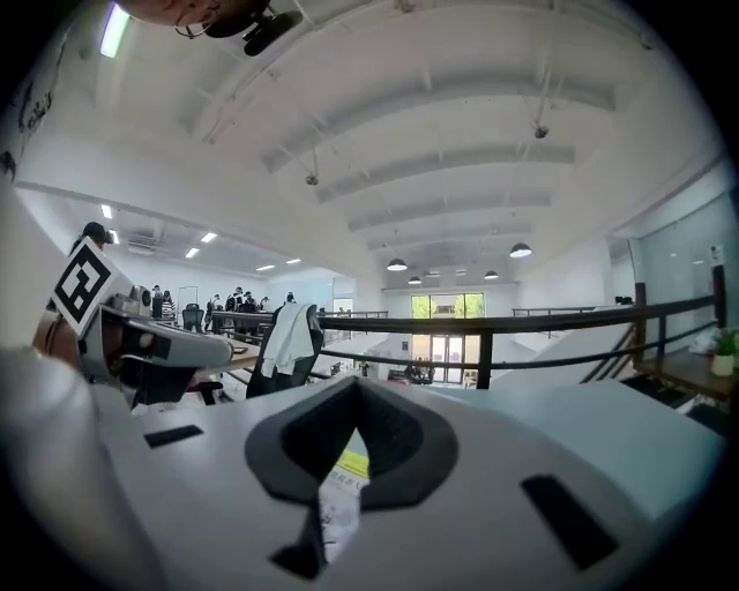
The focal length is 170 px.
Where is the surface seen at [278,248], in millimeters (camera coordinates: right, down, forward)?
(-1662, -901, 3228)

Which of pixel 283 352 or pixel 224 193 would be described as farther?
pixel 224 193

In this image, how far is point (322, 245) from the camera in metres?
4.333

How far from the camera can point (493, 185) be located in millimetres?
2995

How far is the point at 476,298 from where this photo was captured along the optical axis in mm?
5753

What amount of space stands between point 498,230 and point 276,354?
6022 millimetres

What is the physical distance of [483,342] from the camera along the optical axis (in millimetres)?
730

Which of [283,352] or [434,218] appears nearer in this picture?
[283,352]

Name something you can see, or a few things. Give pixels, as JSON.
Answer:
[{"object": "book", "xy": [343, 494]}]

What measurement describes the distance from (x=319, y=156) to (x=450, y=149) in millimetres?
2346

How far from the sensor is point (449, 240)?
4956 mm

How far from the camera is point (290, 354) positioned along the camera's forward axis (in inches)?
32.37

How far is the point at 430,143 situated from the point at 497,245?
13.708ft

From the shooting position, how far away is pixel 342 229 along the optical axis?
193.84 inches

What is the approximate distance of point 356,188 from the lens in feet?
11.164

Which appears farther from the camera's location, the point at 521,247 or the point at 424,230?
the point at 424,230

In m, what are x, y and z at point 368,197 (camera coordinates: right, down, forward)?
(0.157, -2.325, 3.910)

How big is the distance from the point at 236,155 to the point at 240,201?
0.799m
